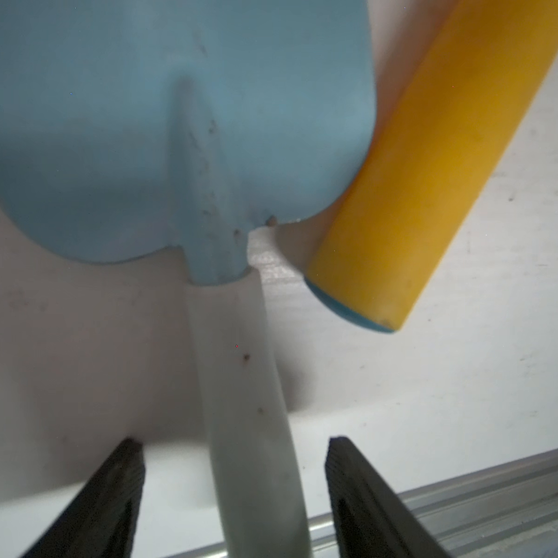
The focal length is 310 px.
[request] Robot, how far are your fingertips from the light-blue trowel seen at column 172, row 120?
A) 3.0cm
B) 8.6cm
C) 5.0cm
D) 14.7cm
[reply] B
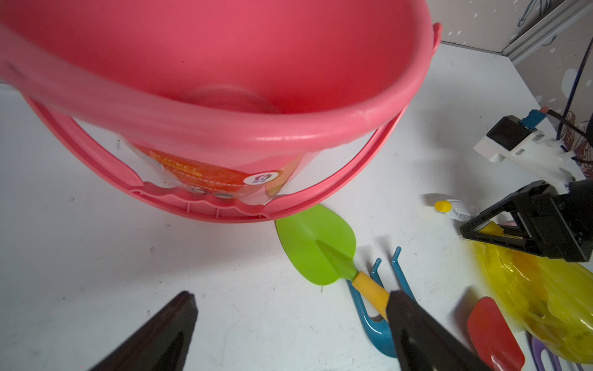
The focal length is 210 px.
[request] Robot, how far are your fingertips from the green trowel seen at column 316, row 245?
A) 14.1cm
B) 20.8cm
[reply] A
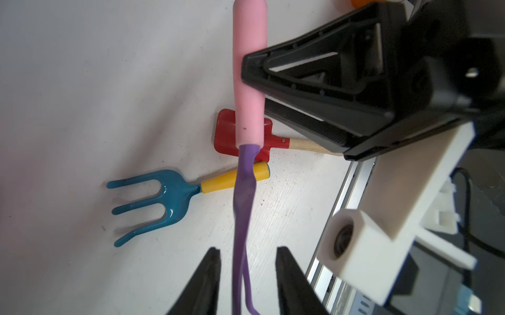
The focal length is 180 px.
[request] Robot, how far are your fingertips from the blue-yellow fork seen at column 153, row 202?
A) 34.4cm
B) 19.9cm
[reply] B
